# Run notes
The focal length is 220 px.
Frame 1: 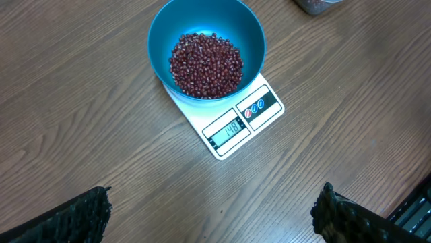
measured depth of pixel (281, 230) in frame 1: 37.0cm.
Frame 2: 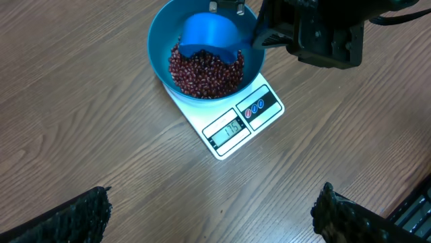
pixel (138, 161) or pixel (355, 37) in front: Pixel (355, 37).
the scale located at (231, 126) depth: 37.5cm.
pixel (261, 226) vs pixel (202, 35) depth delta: 8.8cm.
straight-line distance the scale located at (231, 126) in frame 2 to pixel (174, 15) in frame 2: 19.8cm.
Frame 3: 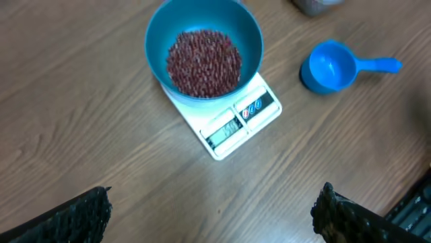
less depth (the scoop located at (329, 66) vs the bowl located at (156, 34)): The bowl.
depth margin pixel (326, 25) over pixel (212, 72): 9.8cm.
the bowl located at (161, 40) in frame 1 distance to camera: 33.6cm.
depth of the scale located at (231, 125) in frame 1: 37.6cm.
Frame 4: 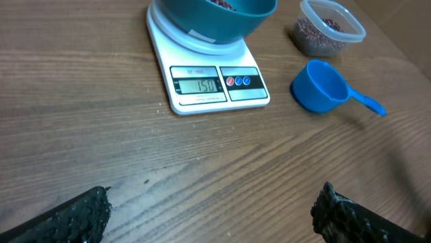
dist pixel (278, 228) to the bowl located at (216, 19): 24.4cm.
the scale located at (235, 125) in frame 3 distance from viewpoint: 37.8cm.
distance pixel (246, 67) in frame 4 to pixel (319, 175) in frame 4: 18.8cm.
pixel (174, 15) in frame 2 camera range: 33.1cm.
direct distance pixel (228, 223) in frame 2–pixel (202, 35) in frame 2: 29.6cm.
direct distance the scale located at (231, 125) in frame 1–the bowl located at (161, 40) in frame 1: 17.5cm.
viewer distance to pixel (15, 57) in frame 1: 38.9cm.
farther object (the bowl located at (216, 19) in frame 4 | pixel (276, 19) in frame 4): Pixel (276, 19) in frame 4.
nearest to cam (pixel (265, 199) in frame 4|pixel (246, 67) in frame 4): Pixel (265, 199) in frame 4.
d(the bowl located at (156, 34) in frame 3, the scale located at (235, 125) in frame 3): 19.0cm.
